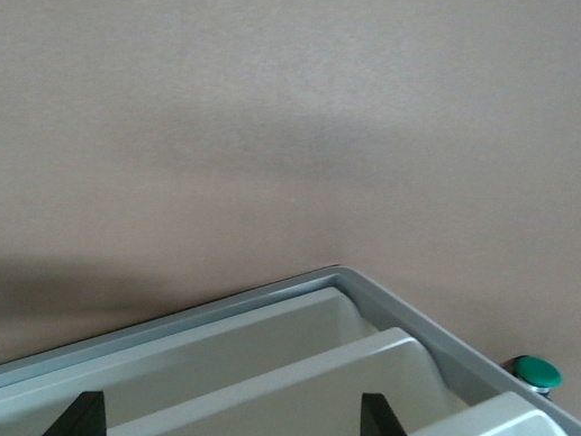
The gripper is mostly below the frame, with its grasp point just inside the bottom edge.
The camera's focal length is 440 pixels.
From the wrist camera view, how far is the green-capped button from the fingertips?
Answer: about 349 millimeters
